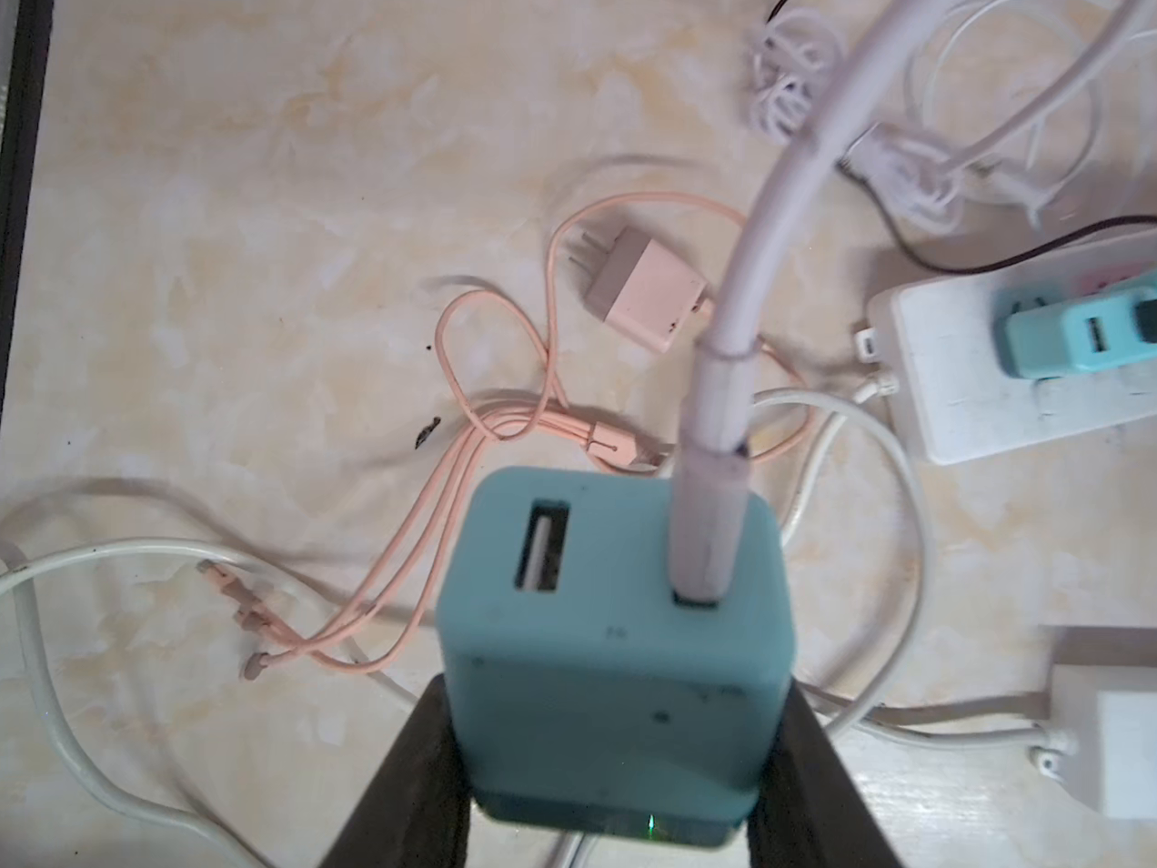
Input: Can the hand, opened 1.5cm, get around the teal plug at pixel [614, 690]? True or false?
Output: False
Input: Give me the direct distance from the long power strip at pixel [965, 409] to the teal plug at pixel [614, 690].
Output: Straight-line distance, the long power strip at pixel [965, 409] to the teal plug at pixel [614, 690]: 26.5cm.
